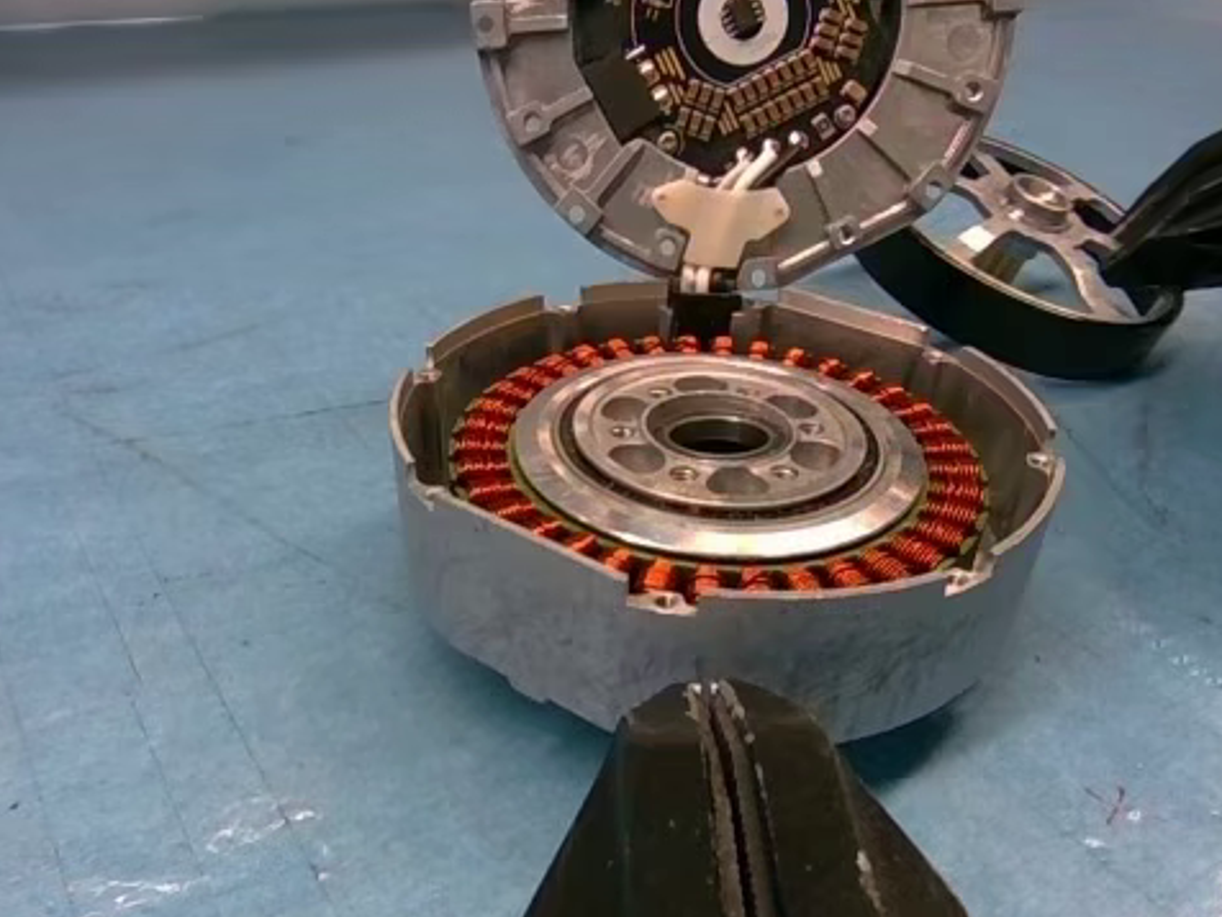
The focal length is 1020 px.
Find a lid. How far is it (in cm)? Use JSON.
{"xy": [730, 122], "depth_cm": 17.3}
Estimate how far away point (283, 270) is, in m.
0.25
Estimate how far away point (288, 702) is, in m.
0.14
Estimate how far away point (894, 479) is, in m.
0.14
